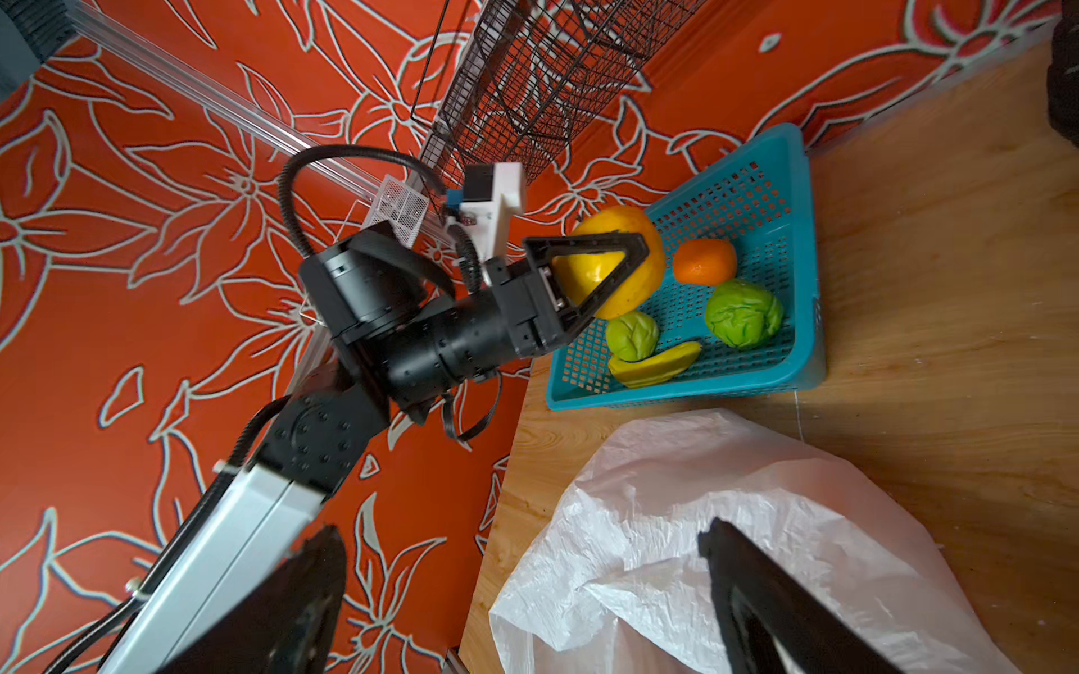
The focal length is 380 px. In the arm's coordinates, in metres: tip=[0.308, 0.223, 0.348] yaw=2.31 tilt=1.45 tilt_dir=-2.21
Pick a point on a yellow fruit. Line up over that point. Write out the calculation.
Yellow fruit: pixel (579, 270)
Where the gripper would land: (932, 661)
Gap right in the picture ≈ -0.014 m
Gap up in the picture ≈ 0.186 m
Picture right, in the arm's axes = (cos(yaw), sin(yaw)) = (cos(2.31), sin(2.31)) = (-0.674, 0.739)
Picture up, in the arm's axes = (-sin(yaw), cos(yaw)) = (-0.739, -0.674)
Move = gap right × picture right + gap up × picture up = -0.014 × (-0.674, 0.739) + 0.186 × (-0.739, -0.674) = (-0.128, -0.136) m
Goal = tip + move = (0.308, 0.223) + (-0.128, -0.136) = (0.180, 0.087) m
Distance to move = √((-0.128)² + (-0.136)²) = 0.187 m
Lined up already (within 0.02 m)? 0.187 ≥ 0.02, so no
